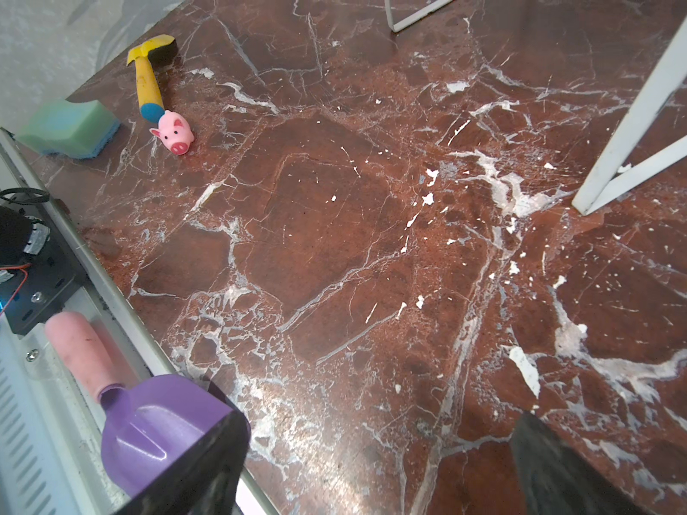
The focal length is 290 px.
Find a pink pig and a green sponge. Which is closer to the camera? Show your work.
Pink pig: at (173, 131), depth ≈ 31.5 cm
Green sponge: at (73, 129), depth ≈ 34.8 cm
Compare the depths: 31.5 < 34.8
Closer to the camera: pink pig
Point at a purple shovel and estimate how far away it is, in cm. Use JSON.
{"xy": [159, 415], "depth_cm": 18.7}
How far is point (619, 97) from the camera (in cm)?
23.8
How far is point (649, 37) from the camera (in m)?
0.26
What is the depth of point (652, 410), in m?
0.15
